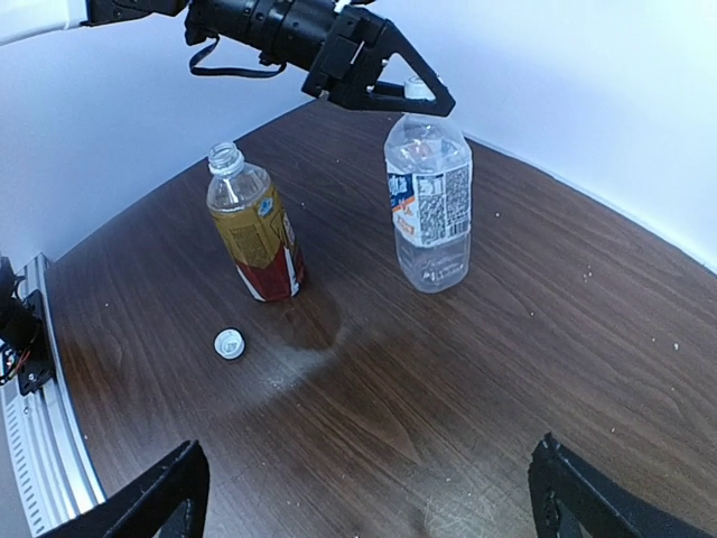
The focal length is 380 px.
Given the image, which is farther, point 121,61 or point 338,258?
point 121,61

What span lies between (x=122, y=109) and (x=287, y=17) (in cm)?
50.3

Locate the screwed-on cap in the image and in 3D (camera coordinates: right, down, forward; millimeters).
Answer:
[416, 90], at (38, -129, 257)

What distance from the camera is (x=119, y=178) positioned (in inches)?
23.45

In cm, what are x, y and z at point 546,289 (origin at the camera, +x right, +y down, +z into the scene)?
(20.2, 2.5, 38.9)

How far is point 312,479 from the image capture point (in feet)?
0.948

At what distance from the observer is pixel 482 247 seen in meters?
0.440

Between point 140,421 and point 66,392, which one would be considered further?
point 66,392

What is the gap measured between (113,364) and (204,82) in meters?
0.520

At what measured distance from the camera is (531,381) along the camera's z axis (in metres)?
0.324

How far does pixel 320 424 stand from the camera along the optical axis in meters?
0.322

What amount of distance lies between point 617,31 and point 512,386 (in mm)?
438

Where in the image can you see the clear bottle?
[429, 207]

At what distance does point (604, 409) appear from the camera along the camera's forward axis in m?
0.292

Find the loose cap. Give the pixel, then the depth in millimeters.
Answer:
[230,343], 378 millimeters

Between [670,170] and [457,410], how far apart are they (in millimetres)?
420

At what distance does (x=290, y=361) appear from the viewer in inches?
14.47

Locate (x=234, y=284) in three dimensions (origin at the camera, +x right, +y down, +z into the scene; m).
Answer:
(-0.156, 0.021, 0.442)

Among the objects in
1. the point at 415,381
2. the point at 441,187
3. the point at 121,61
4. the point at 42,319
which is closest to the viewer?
the point at 441,187

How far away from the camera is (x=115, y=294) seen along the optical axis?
455 millimetres

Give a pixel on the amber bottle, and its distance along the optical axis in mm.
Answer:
[258, 241], 347 mm
